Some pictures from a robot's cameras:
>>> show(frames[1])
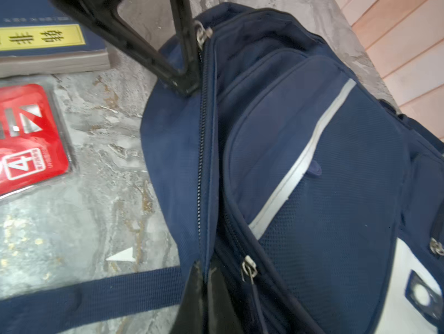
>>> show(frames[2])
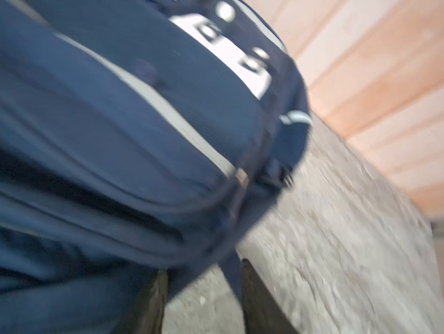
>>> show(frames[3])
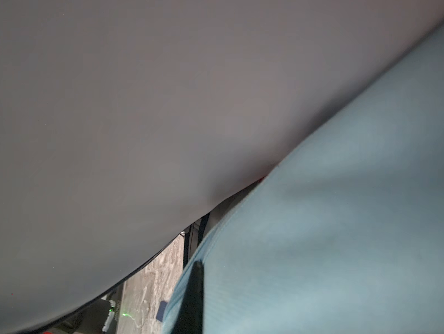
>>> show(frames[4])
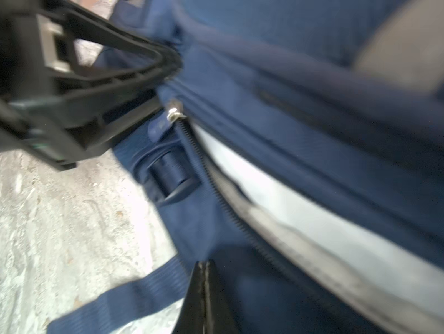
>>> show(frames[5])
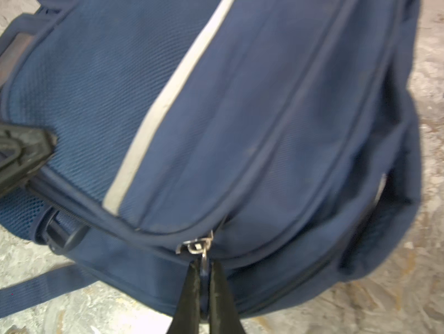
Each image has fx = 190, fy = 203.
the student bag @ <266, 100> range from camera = 4 inches
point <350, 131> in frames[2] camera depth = 17 inches
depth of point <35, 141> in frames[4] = 4 inches
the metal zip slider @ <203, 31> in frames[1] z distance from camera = 4 inches
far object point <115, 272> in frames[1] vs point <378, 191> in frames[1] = point <378, 191> in frames[1]
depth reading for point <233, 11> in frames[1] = 7 inches
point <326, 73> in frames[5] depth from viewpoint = 4 inches
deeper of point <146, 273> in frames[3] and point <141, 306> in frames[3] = point <146, 273> in frames[3]
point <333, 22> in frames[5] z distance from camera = 4 inches
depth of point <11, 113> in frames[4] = 3 inches
